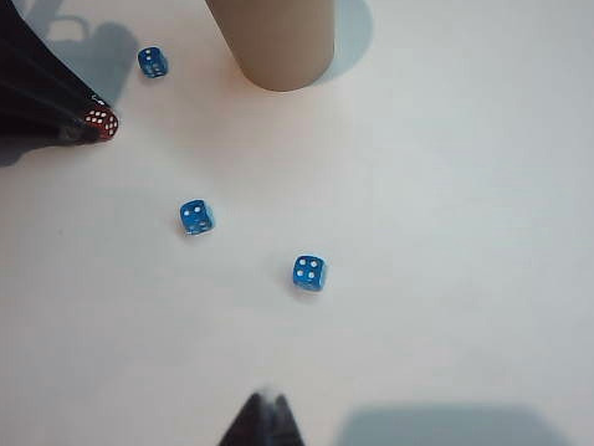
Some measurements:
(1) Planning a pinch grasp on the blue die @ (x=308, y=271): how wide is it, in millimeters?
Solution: About 13 millimeters.
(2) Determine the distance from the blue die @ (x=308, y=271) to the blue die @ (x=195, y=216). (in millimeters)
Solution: I get 58 millimeters.
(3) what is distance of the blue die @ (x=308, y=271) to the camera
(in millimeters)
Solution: Close to 233 millimeters.
